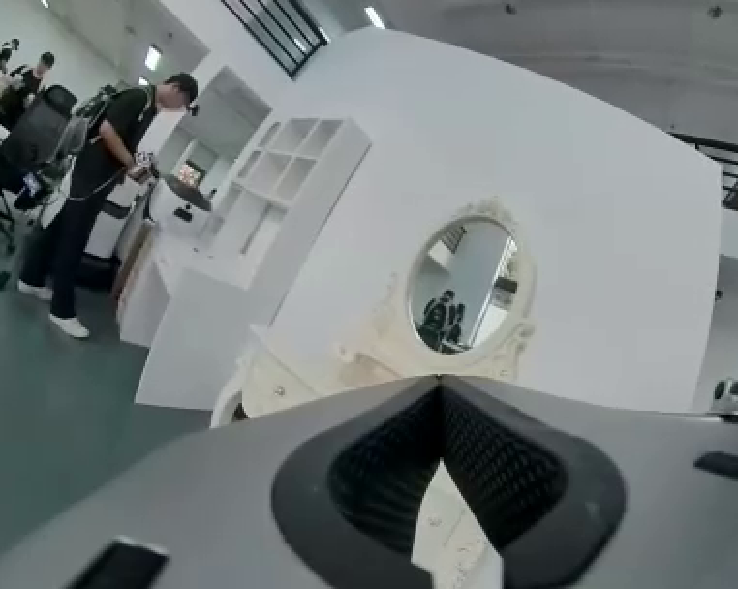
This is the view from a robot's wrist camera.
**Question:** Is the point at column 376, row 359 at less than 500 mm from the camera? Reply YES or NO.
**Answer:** NO

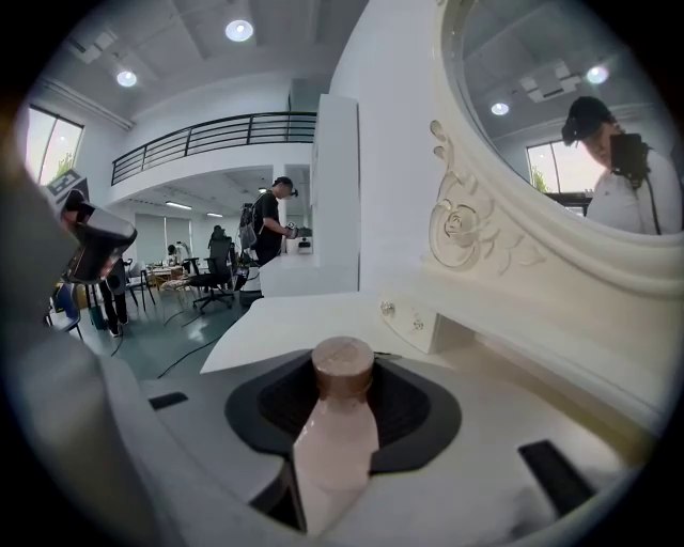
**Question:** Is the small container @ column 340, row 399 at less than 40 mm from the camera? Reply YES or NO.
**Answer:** NO

